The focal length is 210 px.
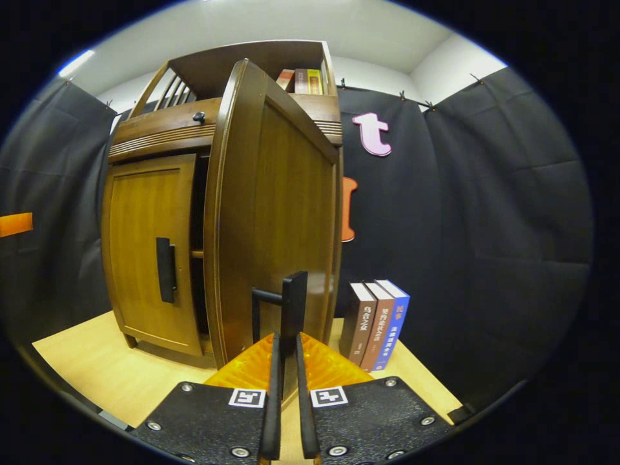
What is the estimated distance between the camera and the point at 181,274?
34.5cm

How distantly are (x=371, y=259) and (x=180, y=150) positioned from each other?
0.900 metres

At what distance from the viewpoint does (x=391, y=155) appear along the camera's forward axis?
0.958 meters

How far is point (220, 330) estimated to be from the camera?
126 mm

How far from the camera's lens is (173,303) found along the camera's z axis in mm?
347

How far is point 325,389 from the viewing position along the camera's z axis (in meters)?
0.064

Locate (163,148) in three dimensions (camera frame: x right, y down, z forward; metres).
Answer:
(-0.294, -0.204, 0.315)

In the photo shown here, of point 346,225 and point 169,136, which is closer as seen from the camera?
point 169,136

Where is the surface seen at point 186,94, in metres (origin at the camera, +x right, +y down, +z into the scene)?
(-0.552, -0.774, 0.651)

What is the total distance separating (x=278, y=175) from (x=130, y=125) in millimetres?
478

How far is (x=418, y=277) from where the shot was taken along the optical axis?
0.949 m

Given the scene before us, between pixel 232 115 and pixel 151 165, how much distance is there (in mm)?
346

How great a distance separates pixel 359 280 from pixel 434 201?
62.0cm

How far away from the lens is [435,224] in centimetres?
95.1

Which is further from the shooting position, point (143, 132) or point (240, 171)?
point (143, 132)

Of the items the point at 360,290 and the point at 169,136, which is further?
the point at 360,290

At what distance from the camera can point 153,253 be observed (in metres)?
0.336
